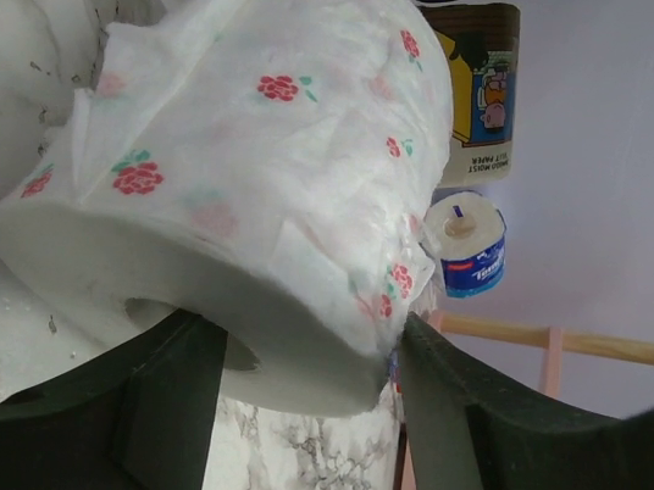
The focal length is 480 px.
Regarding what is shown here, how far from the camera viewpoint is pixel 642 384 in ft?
2.350

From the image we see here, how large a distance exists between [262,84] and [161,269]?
4.9 centimetres

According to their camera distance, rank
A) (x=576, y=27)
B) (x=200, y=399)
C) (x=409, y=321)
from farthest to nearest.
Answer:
1. (x=576, y=27)
2. (x=409, y=321)
3. (x=200, y=399)

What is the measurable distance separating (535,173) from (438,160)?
515 millimetres

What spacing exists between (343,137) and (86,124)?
0.186ft

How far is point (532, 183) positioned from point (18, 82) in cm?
60.0

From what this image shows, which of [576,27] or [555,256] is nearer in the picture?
[576,27]

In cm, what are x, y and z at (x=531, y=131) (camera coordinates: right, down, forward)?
(24.6, -13.7, 57.4)

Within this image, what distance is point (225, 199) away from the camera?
0.321 feet

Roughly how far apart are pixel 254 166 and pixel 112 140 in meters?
0.030

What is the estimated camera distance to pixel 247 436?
27.7 cm

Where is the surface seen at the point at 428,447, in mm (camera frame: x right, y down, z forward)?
(22, 44, 102)

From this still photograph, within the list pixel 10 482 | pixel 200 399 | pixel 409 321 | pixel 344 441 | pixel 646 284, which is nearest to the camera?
pixel 10 482

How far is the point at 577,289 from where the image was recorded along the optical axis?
2.356ft

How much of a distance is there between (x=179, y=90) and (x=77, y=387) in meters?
0.067

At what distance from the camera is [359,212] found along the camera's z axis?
0.113 m

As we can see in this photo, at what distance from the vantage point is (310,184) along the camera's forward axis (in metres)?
0.107

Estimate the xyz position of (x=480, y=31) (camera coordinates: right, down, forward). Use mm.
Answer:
(95, -132, 297)

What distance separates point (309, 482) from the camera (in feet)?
1.223

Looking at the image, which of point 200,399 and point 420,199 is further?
point 420,199

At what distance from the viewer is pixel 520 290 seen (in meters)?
0.764

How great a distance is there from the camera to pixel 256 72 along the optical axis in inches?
4.52

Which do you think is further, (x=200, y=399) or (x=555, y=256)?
(x=555, y=256)
